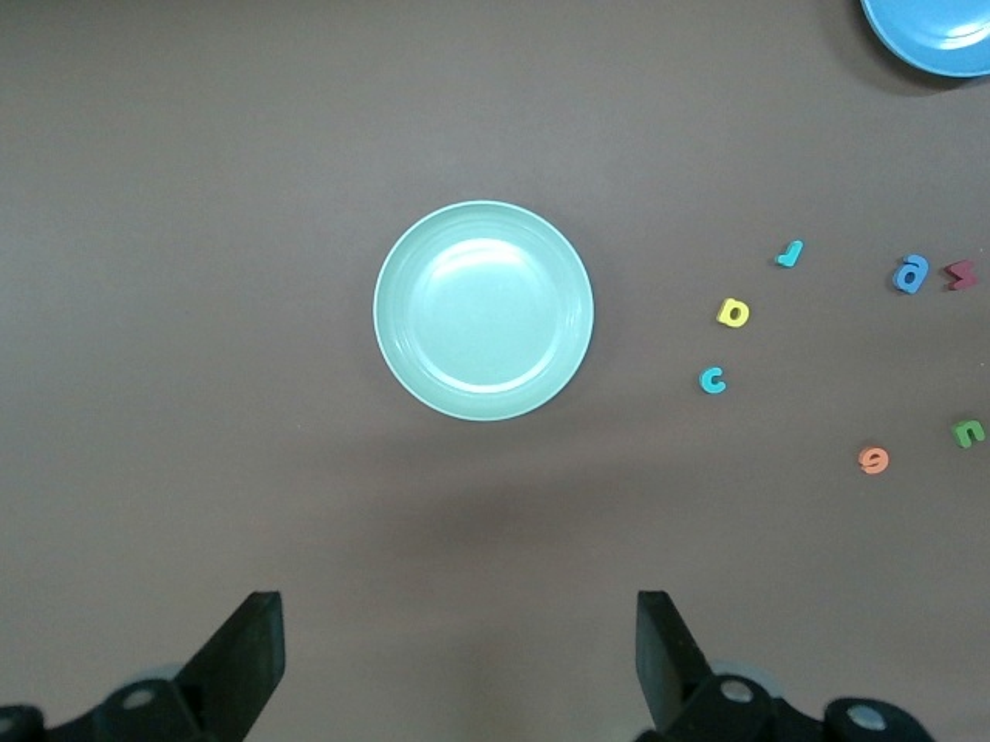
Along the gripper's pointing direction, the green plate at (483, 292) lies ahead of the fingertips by 402 millimetres.
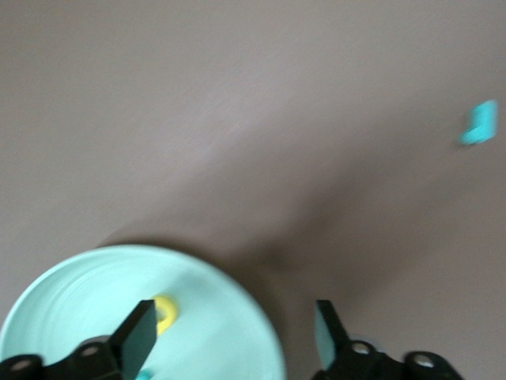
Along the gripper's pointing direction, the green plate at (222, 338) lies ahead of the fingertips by 56 millimetres.
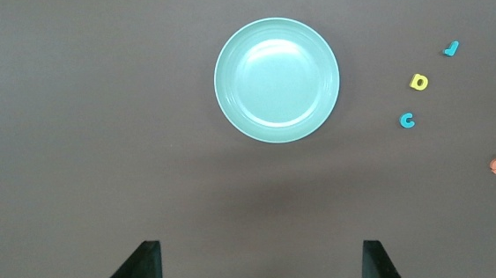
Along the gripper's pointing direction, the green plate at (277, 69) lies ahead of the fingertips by 401 millimetres.
